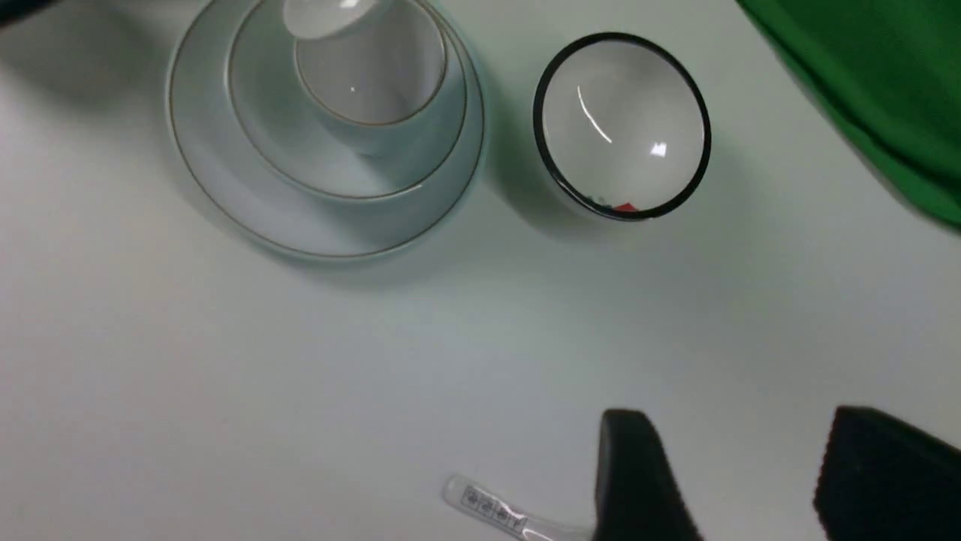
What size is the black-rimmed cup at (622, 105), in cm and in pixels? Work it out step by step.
Real span ≈ 11.5 cm
Edge pixels: (622, 34), (622, 221)
Span in pixels = 221 - 34 = 187 px
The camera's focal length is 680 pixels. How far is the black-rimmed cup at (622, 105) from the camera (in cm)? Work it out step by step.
Depth = focal length × real span / span in pixels = 680 × 11.5 / 187 = 41.8 cm
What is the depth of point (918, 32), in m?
0.438
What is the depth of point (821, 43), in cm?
49.1
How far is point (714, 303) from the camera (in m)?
0.464
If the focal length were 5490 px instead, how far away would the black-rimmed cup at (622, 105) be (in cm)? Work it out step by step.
Depth = focal length × real span / span in pixels = 5490 × 11.5 / 187 = 337.6 cm
